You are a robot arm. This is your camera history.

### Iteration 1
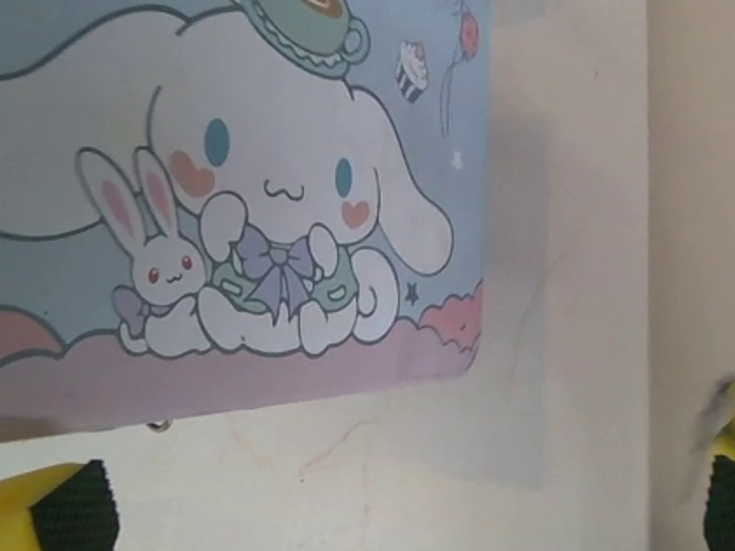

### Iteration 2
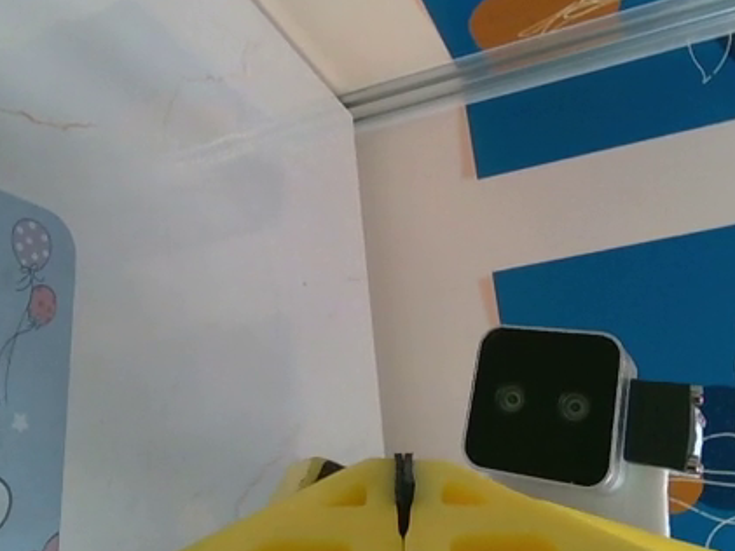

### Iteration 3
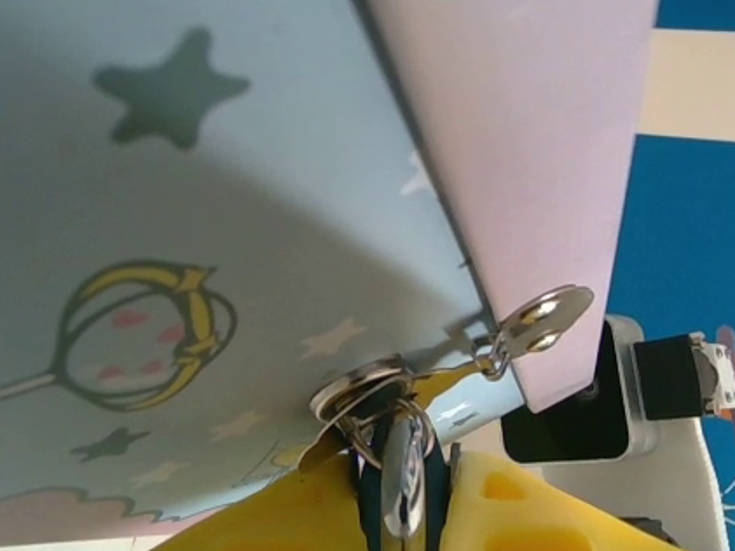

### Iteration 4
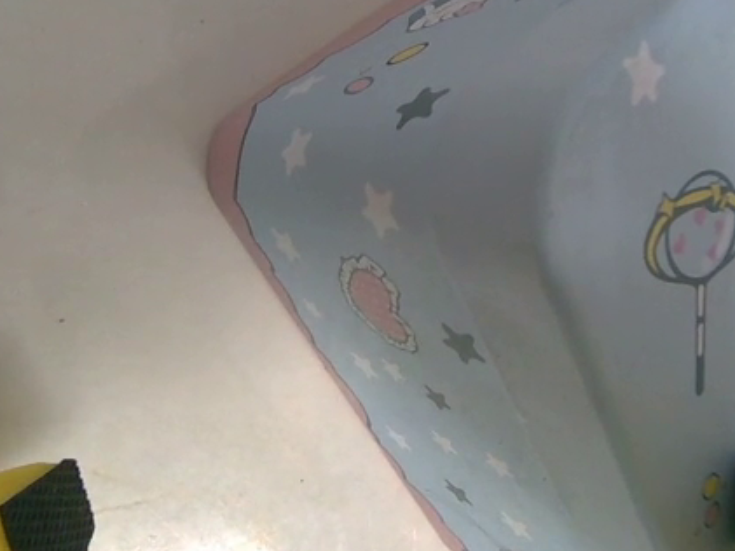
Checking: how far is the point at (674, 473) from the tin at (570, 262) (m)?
0.034 m
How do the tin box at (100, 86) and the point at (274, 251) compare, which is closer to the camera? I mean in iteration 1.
The tin box at (100, 86)
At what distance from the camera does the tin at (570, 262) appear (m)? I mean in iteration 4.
0.060 m
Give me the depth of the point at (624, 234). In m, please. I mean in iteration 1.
0.569 m
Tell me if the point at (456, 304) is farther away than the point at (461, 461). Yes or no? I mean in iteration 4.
No
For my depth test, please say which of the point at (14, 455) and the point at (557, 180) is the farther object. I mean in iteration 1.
The point at (557, 180)
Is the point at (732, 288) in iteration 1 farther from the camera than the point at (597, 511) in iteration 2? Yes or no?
Yes
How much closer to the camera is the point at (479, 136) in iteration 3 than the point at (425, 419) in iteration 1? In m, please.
0.252 m
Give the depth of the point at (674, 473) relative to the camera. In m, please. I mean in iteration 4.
0.077 m
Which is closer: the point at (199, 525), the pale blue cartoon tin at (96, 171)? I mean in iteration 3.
The pale blue cartoon tin at (96, 171)
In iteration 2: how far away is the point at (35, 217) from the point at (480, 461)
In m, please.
0.160 m
